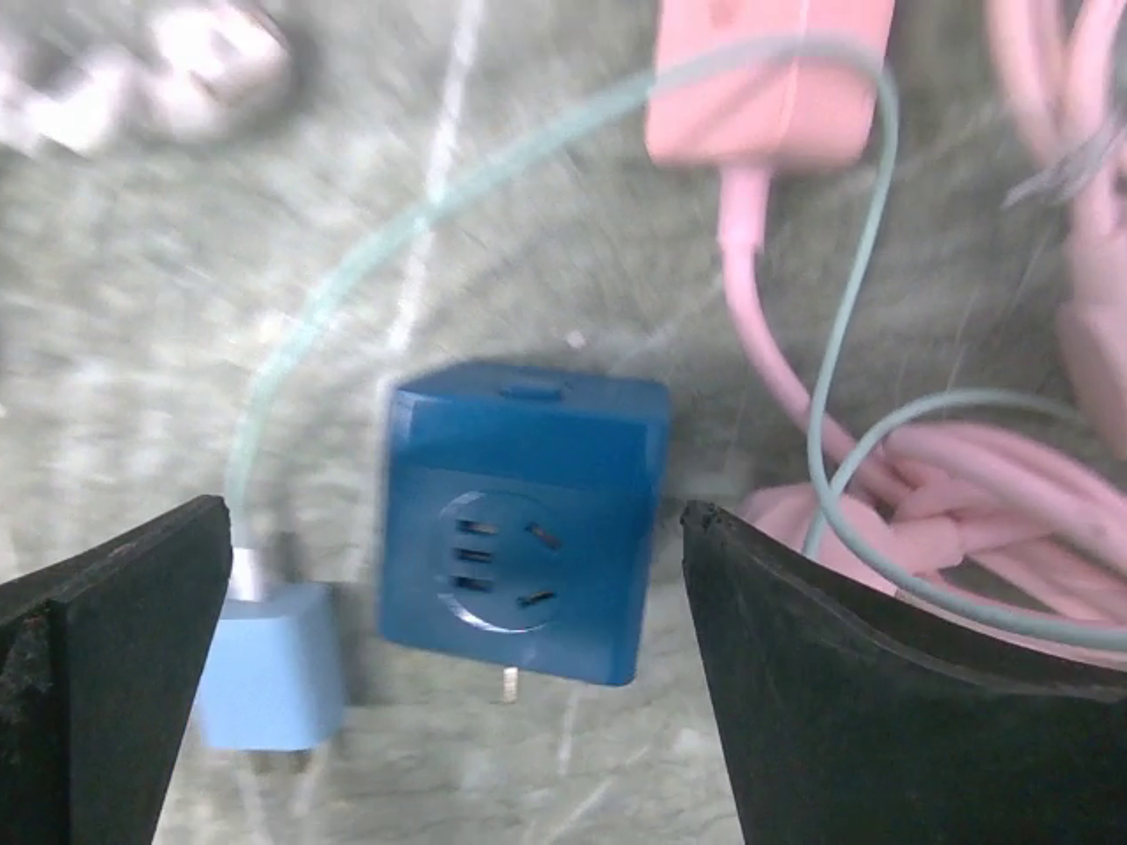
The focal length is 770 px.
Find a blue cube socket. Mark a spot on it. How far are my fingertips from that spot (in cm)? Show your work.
Where the fingertips would meet: at (452, 515), depth ≈ 14.9 cm
Blue cube socket: at (527, 444), depth ≈ 15.6 cm
Forward = object depth − fingertip depth = 15.6 − 14.9 = 0.7 cm
Right of the fingertips ≈ 1.5 cm
Down from the fingertips ≈ -1.3 cm
Distance = √(forward² + right² + down²) = √(0.7² + 1.5² + (-1.3)²) = 2.1 cm
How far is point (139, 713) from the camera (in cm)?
11.0
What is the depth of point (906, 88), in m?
0.182
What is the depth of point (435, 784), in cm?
24.5
